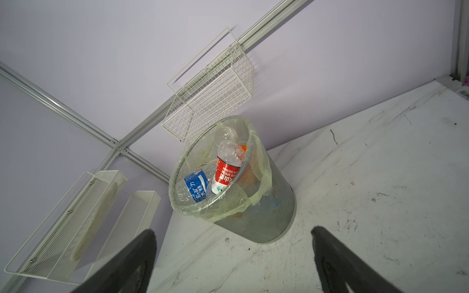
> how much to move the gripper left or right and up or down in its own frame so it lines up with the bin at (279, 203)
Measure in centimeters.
Right: 12.4 centimeters; down: 23.1 centimeters.
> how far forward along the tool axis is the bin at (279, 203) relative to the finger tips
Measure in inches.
Approx. 9.7 inches.
